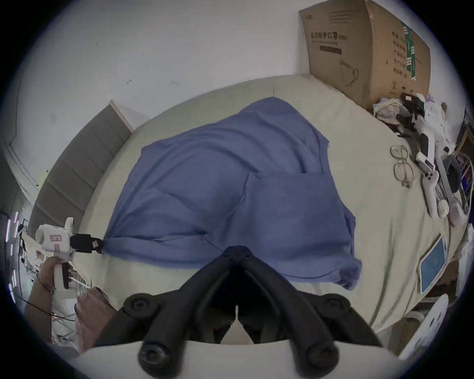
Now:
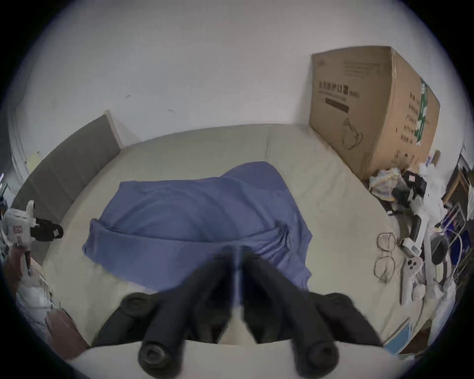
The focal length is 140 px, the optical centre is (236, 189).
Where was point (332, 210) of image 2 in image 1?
[342, 126]
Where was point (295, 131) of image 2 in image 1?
[298, 79]
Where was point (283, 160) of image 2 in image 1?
[291, 97]
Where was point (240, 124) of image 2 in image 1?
[243, 81]
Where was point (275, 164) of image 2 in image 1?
[284, 101]
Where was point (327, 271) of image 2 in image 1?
[351, 168]
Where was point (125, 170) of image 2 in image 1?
[142, 141]
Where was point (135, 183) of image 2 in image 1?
[156, 144]
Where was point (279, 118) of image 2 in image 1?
[280, 70]
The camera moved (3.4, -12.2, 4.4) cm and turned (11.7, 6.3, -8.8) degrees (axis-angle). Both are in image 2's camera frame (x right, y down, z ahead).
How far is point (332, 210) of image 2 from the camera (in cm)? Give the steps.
In image 1: (342, 126)
Lens distortion: too large to triangulate
Depth ≈ 31.1 cm
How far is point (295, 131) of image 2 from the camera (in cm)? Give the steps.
In image 1: (298, 79)
Lens distortion: too large to triangulate
Depth ≈ 70.6 cm
